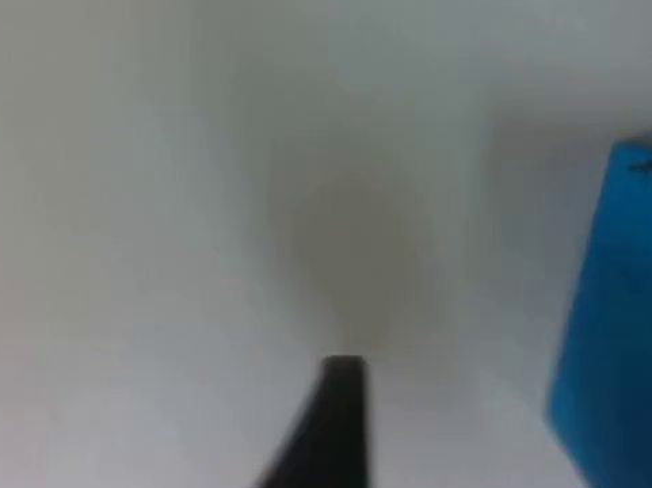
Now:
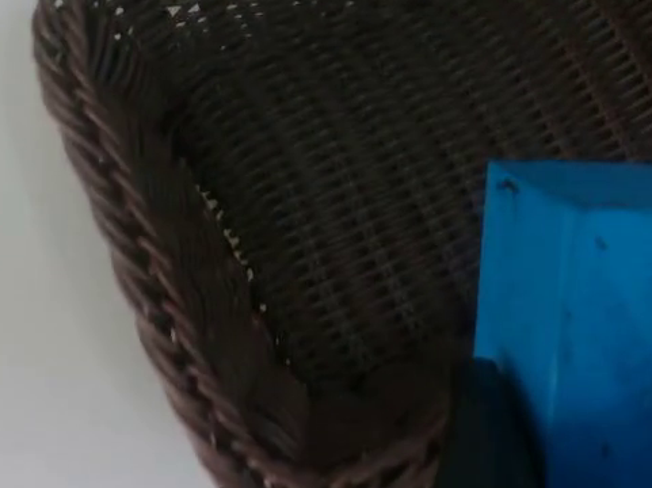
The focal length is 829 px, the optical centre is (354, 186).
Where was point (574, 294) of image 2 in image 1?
moved
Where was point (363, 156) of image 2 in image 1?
out of view
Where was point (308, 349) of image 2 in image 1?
out of view
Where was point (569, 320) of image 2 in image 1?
moved
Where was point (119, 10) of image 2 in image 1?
out of view
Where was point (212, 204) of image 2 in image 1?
out of view
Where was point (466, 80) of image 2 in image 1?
out of view
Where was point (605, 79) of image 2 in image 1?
out of view
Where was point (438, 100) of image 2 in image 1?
out of view
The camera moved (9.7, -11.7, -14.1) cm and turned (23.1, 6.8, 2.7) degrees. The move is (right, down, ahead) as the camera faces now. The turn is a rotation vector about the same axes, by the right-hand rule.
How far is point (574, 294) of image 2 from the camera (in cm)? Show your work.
Same point in image 1: it moved, so can't triangulate
Depth ≈ 9.4 cm
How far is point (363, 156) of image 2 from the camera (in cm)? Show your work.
Same point in image 1: out of view, so can't triangulate
Depth ≈ 31.9 cm
